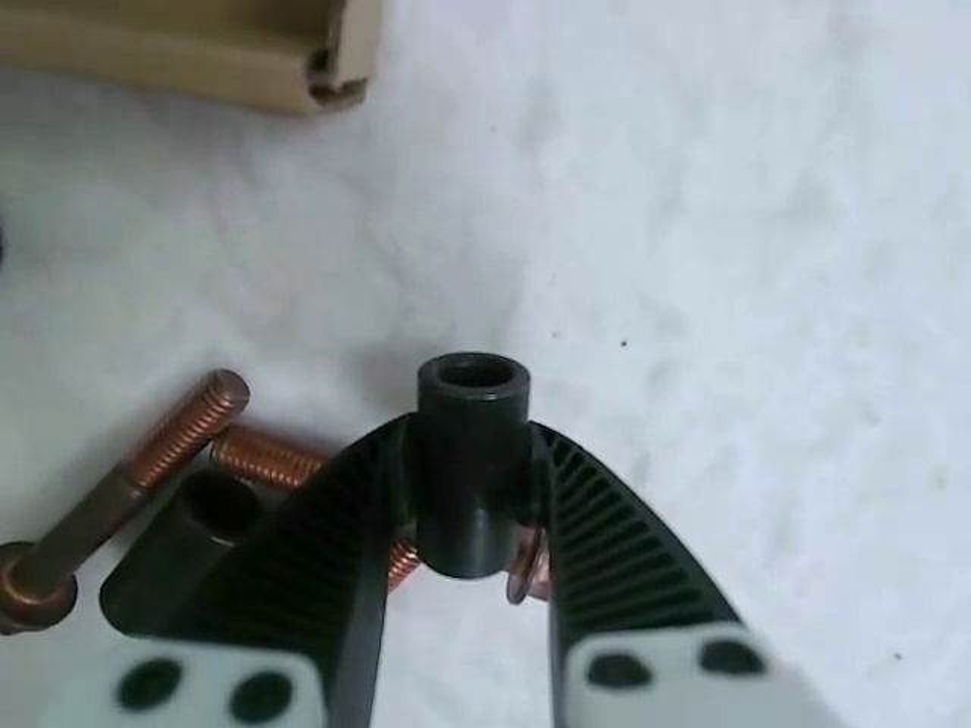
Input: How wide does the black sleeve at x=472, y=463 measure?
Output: 2.1 cm.
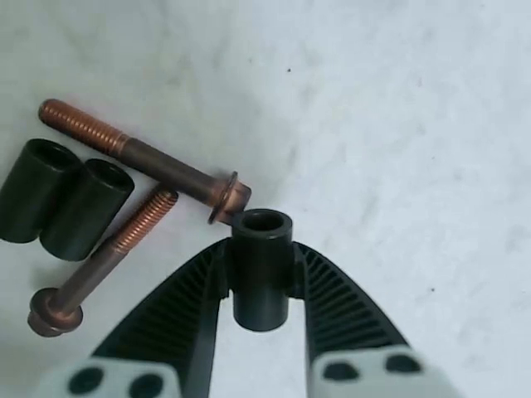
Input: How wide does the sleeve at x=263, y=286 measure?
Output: 2.2 cm.
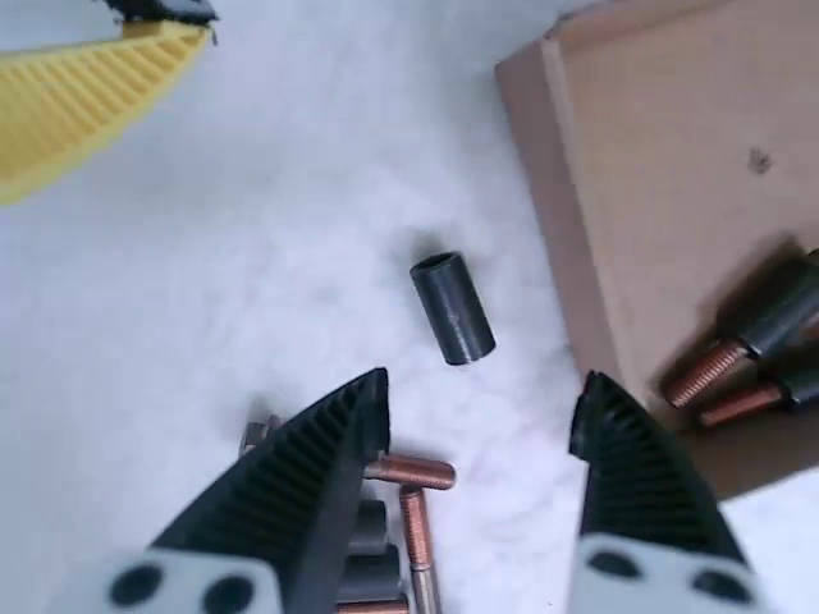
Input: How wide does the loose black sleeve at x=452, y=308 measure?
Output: 1.7 cm.
